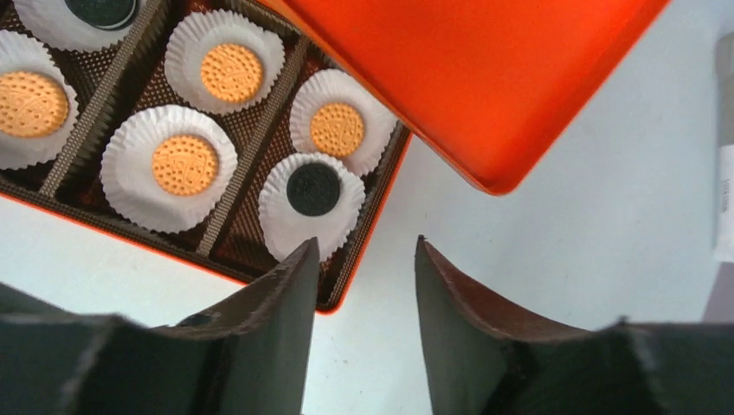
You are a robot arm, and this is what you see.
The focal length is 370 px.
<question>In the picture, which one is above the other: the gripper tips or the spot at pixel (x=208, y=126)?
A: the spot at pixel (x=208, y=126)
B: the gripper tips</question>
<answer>A: the spot at pixel (x=208, y=126)</answer>
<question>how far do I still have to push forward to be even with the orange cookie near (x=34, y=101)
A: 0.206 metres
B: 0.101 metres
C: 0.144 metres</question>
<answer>C: 0.144 metres</answer>
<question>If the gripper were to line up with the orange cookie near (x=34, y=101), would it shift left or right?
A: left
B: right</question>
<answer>A: left</answer>
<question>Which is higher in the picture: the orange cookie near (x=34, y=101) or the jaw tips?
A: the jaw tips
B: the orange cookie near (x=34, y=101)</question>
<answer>B: the orange cookie near (x=34, y=101)</answer>
